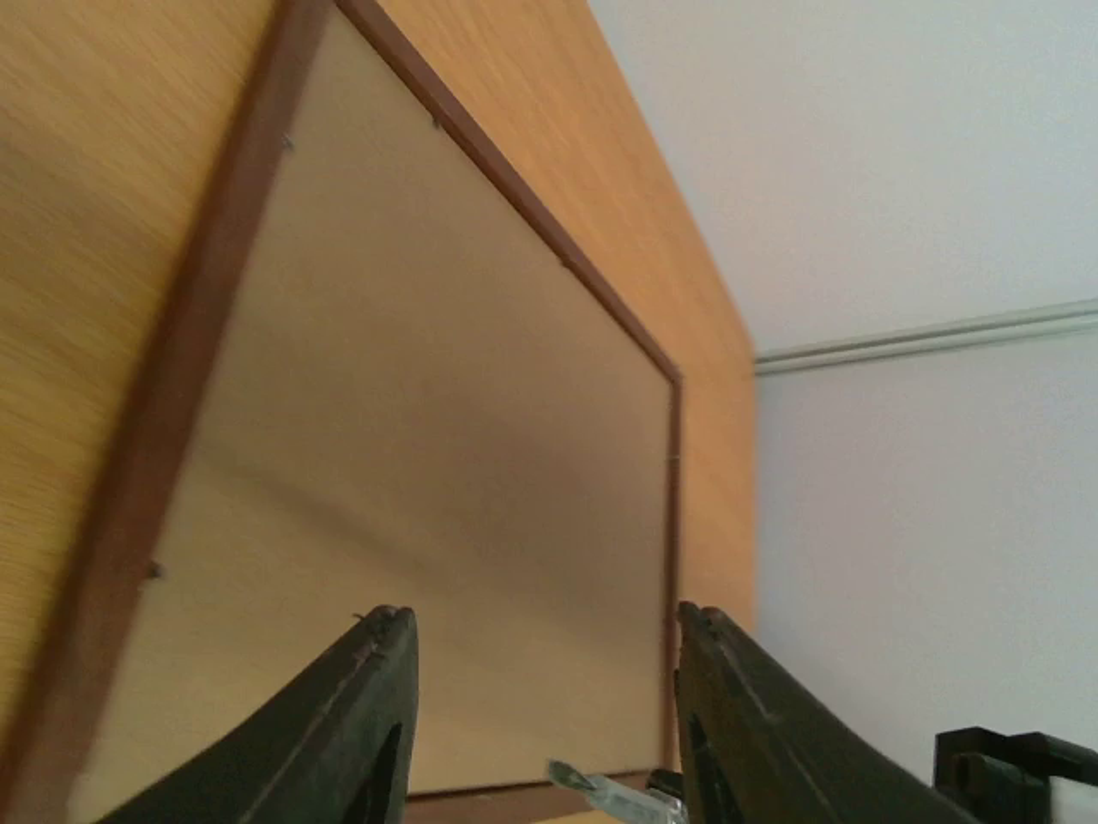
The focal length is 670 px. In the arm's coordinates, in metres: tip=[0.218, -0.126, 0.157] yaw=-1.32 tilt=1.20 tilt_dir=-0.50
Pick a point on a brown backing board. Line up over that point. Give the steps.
Brown backing board: at (55, 728)
Where the gripper would land: (32, 622)
Offset right in the image ≈ 0.011 m
Offset up in the image ≈ -0.026 m
Image right, in the arm's axes = (cos(yaw), sin(yaw)) = (cos(-1.32), sin(-1.32)) = (0.248, -0.969)
Image up, in the arm's axes = (-sin(yaw), cos(yaw)) = (0.969, 0.248)
Move = offset right × image right + offset up × image up = 0.011 × (0.248, -0.969) + (-0.026) × (0.969, 0.248) = (-0.022, -0.017) m
New position = tip + move = (0.218, -0.126) + (-0.022, -0.017) = (0.196, -0.143) m
Distance to move = √((-0.022)² + (-0.017)²) = 0.028 m
Lined up already (within 0.02 m)? 0.028 ≥ 0.02, so no
